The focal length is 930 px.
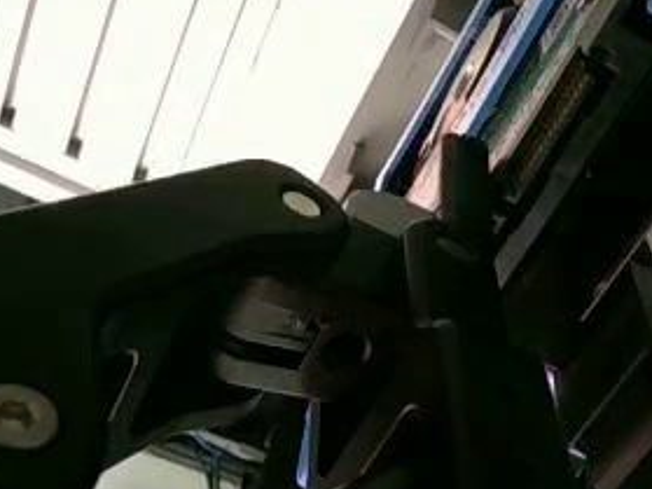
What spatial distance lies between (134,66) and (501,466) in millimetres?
485

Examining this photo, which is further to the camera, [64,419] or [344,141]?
[344,141]

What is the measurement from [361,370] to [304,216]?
20mm

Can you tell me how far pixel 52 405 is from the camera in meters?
0.08

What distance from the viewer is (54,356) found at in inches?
3.20

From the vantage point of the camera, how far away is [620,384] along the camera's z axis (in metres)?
0.13

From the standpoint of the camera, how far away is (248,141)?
0.55 m

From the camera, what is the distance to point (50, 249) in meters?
0.09

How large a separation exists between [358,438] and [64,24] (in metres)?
0.47

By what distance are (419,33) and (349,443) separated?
40.6 centimetres

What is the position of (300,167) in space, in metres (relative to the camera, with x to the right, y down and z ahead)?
(-0.013, -0.044, 0.547)

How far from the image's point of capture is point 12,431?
7.4cm

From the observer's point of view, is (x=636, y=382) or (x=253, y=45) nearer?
(x=636, y=382)

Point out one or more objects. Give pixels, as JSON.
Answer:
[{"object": "disk", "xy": [540, 54]}]

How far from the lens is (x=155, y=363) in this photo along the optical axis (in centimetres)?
10.2

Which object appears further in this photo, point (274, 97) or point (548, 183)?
point (274, 97)

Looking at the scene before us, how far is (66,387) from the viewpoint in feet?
0.26

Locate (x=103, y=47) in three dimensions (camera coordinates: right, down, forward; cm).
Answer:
(-11.9, -10.6, 53.6)
